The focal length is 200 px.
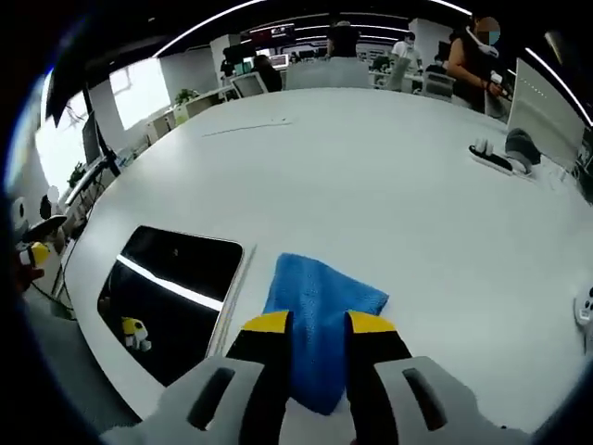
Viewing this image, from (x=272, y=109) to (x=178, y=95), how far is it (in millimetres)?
4633

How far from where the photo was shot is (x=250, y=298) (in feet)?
0.48

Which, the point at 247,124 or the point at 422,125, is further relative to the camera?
the point at 247,124

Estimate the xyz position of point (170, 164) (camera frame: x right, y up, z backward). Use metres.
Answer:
(-0.336, 0.151, -0.376)

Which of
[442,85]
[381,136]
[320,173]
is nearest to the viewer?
[320,173]

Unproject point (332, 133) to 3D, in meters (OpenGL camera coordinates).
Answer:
(0.049, 0.179, -0.349)

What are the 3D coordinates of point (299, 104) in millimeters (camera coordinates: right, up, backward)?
(-24, 410, -566)

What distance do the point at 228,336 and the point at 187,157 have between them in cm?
41.8

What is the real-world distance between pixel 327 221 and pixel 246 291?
0.10 m

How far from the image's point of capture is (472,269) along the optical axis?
0.14m

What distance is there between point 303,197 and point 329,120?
288mm

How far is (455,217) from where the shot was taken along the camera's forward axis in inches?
7.09

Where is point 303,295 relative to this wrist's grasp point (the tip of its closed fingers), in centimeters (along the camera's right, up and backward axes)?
(-1.3, 1.2, 1.2)

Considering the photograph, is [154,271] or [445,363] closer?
[445,363]

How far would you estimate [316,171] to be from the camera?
0.26 m

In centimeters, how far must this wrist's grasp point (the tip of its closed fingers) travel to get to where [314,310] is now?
1.9

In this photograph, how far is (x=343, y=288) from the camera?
115mm

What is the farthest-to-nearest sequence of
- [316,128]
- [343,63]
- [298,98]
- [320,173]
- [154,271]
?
1. [343,63]
2. [298,98]
3. [316,128]
4. [320,173]
5. [154,271]

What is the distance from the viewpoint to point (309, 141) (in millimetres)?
332

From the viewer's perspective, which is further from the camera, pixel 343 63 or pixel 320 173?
pixel 343 63

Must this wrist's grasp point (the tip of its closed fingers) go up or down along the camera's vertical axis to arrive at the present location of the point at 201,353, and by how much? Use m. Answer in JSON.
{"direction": "down", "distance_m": 0.043}

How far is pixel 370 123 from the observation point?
38.6 cm

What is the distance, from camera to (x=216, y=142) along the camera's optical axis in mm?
408

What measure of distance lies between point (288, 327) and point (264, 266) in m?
0.09

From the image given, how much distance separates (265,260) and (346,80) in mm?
1128

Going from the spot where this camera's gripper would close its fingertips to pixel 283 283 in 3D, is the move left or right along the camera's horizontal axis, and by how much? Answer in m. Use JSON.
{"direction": "left", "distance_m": 0.026}

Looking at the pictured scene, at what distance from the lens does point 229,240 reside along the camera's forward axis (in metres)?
0.19
